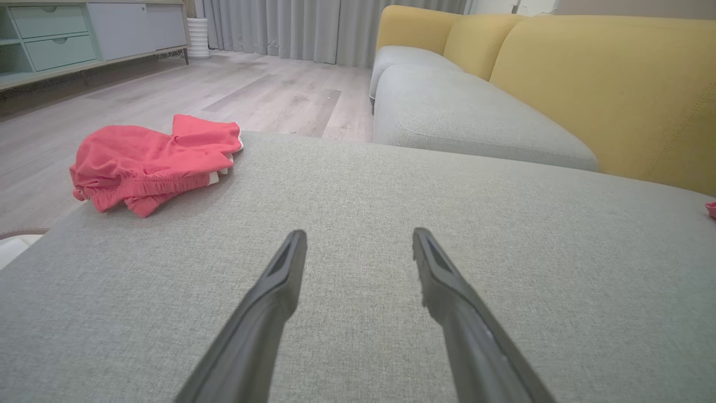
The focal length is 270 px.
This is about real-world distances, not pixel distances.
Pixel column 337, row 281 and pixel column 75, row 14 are 90 inches apart.
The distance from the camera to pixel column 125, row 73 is 82 inches.
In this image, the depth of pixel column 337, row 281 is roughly 9 inches.
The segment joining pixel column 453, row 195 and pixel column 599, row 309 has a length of 7 inches.
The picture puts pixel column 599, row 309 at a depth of 9 inches.
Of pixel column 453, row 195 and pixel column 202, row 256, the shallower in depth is pixel column 202, row 256.
